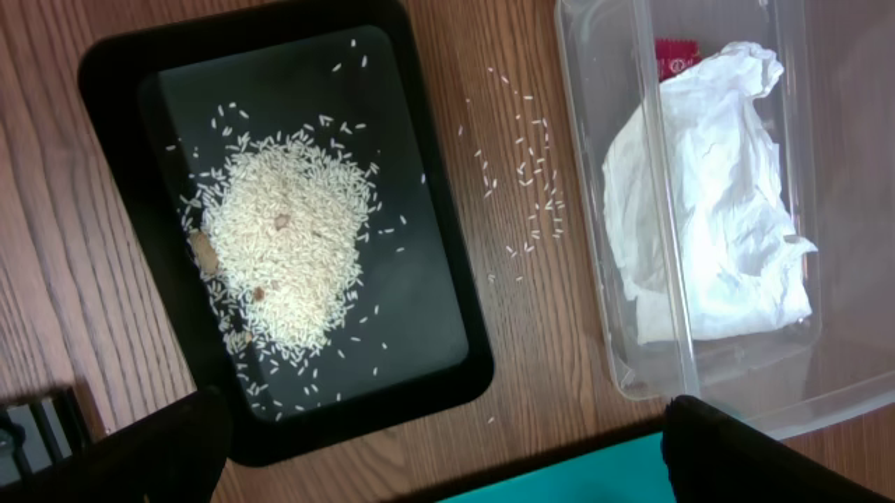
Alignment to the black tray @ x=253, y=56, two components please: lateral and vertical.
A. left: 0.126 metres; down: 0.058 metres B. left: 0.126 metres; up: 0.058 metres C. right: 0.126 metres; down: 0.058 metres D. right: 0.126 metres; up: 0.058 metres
B
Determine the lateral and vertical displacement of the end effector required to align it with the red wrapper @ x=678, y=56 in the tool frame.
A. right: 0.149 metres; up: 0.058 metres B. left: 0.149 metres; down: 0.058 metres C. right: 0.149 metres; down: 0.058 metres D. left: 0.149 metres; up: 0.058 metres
A
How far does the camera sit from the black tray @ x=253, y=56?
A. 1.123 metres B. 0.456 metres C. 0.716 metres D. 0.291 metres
D
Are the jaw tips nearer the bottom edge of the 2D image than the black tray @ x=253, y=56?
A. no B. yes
B
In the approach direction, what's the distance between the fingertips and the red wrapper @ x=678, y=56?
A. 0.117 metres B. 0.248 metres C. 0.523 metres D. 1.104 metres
B
